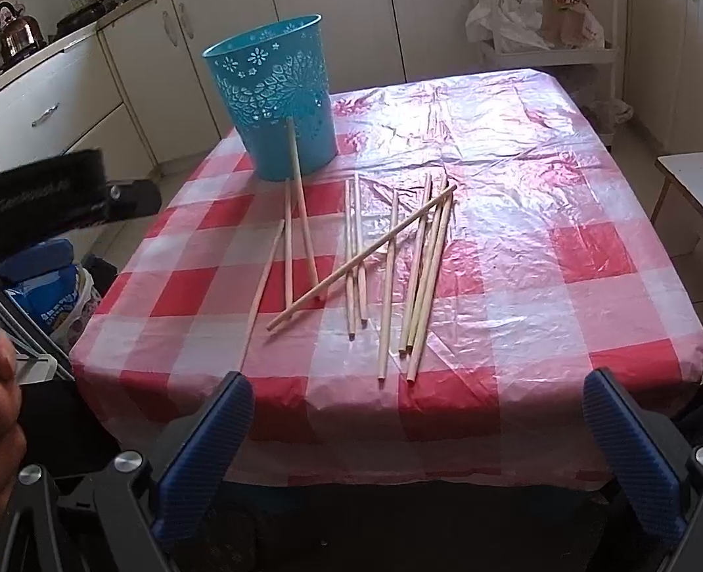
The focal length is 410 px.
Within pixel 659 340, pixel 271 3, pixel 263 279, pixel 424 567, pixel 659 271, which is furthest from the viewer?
pixel 271 3

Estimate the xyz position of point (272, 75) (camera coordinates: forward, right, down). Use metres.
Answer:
(0.336, -0.080, -0.192)

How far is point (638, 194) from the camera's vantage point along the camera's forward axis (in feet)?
2.610

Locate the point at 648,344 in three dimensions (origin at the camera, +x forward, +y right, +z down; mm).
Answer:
(186, 169, 37)

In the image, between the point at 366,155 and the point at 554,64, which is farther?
the point at 554,64

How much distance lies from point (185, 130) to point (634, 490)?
5.545 ft

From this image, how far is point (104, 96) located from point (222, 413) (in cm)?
166.1

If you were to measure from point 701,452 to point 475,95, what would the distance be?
0.516m

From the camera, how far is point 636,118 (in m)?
0.940

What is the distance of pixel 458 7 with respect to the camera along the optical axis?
95.1 cm

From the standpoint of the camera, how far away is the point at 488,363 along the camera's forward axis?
8.51 inches

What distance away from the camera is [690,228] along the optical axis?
629 mm

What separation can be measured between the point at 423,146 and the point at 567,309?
0.839 feet

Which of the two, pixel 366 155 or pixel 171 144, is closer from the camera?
pixel 366 155

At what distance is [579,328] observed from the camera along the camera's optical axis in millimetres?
211

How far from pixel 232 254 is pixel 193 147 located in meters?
1.372

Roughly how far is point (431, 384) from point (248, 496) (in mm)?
474

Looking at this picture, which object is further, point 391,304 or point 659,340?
point 391,304

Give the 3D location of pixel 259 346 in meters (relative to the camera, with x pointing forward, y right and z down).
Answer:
(0.270, -0.064, 0.041)

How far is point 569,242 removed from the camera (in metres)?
0.260

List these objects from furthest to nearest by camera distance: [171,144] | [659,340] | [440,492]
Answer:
[171,144] > [440,492] > [659,340]

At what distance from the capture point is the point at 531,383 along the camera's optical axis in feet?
0.650

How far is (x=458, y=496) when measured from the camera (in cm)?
53.9
